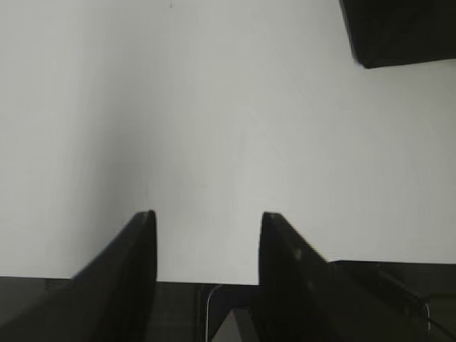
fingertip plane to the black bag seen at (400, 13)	23.5cm
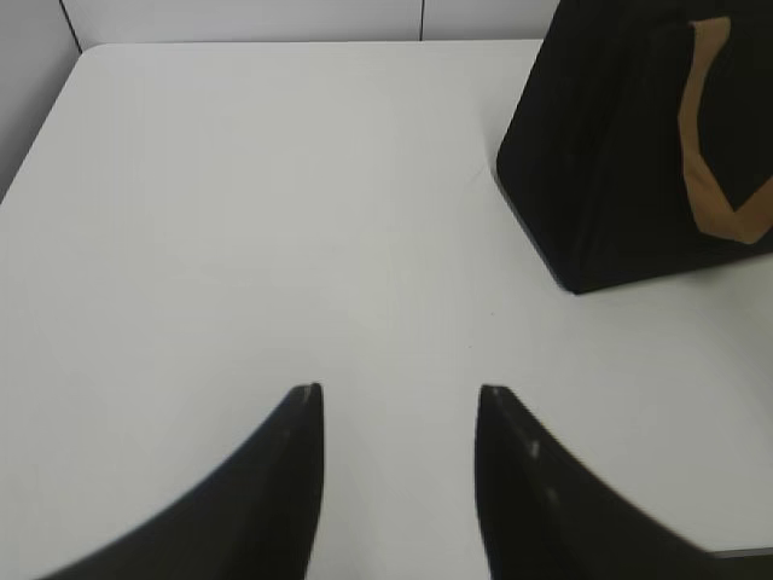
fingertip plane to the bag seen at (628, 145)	28.0cm
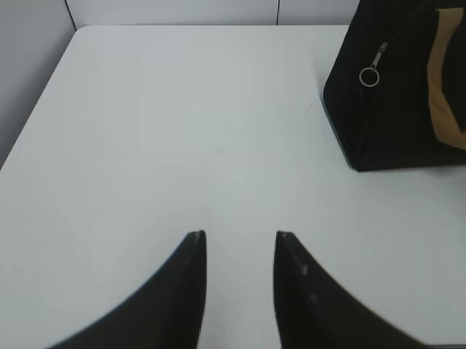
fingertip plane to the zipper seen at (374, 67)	29.6cm
